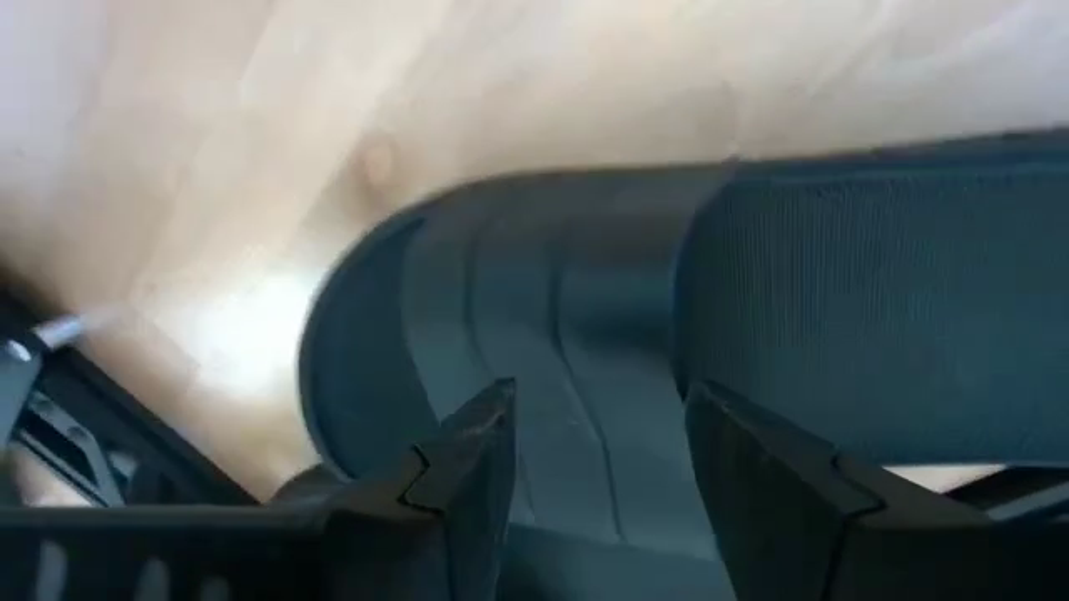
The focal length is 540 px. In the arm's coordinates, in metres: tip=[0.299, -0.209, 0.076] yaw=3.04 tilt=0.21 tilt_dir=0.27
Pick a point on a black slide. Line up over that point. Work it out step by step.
Black slide: pixel (568, 318)
Where the gripper would land: (597, 362)
Offset right in the image: about -0.007 m
Offset up in the image: about 0.008 m
Image right, in the arm's axes = (cos(yaw), sin(yaw)) = (cos(3.04), sin(3.04)) = (-0.995, 0.101)
Image up, in the arm's axes = (-sin(yaw), cos(yaw)) = (-0.101, -0.995)
Move = offset right * image right + offset up * image up = -0.007 * (-0.995, 0.101) + 0.008 * (-0.101, -0.995) = (0.006, -0.009) m
New position = tip + move = (0.299, -0.209) + (0.006, -0.009) = (0.305, -0.218) m
Distance to move = sqrt(0.006^2 + (-0.009)^2) = 0.011 m
Lined up before the move (within 0.02 m)? 0.011 < 0.02, so yes
